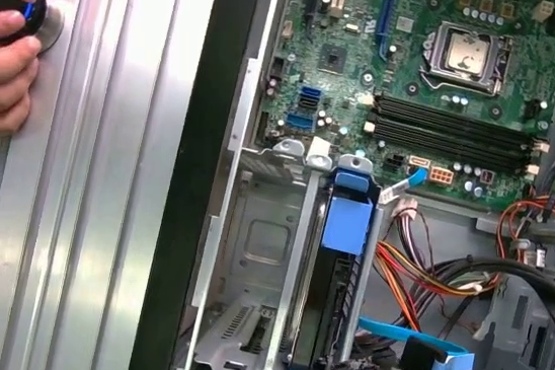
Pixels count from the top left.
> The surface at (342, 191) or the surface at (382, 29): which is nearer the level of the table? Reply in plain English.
The one that's lower is the surface at (382, 29).
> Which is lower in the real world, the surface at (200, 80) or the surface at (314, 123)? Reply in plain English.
The one that's lower is the surface at (314, 123).
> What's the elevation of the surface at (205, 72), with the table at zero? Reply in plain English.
The surface at (205, 72) is 17.5 centimeters above the table.
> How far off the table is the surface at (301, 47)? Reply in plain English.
The surface at (301, 47) is 1.6 centimeters above the table.
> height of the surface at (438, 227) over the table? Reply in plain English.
The surface at (438, 227) is 0.0 centimeters above the table.
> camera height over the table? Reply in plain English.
The camera is 36.2 centimeters above the table.
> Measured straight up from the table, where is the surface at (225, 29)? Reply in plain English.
Measured up from the table, the surface at (225, 29) is at 17.4 centimeters.
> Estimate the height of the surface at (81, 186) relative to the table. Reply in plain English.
The surface at (81, 186) is 0.0 centimeters above the table.
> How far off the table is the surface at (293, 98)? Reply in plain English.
Relative to the table, the height of the surface at (293, 98) is 1.6 centimeters.
